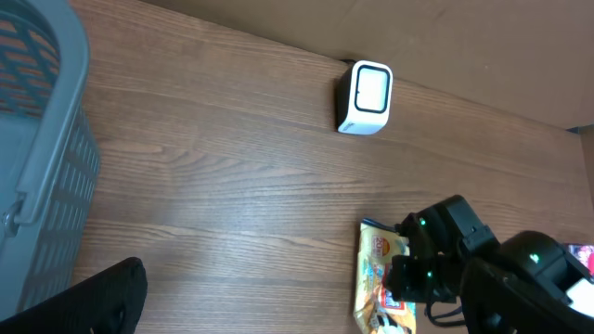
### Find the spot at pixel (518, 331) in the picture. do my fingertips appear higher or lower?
Higher.

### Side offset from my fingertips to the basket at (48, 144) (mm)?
162 millimeters to the left.

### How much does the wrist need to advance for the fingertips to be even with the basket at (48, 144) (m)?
0.110 meters.

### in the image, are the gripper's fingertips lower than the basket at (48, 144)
Yes.

